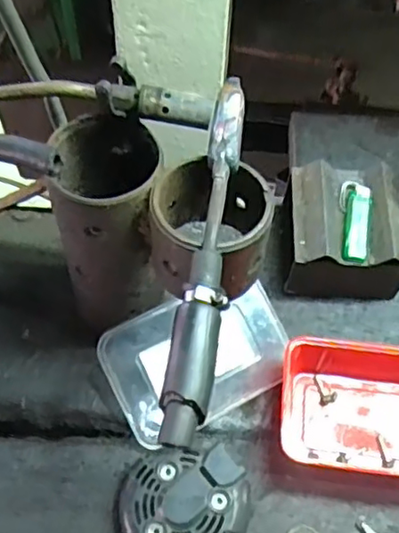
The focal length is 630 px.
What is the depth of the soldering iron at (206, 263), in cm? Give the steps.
Edge pixels: (241, 82), (177, 448)
Physical span across the view ~ 24.7 cm
Apparent span = sqrt((241 - 177)**2 + (448 - 82)**2) = 372 px
Distance from the camera = focal length * physical span / apparent span = 630 * 24.7 / 372 = 41.8 cm
